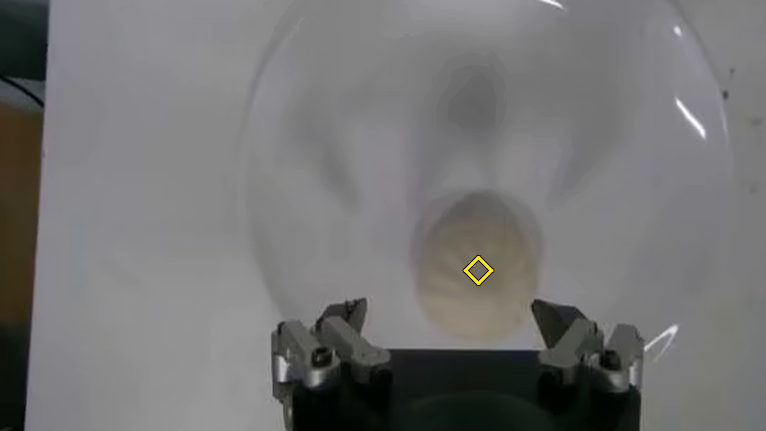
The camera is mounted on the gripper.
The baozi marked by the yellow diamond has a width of 0.091m.
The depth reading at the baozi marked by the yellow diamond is 0.297m.
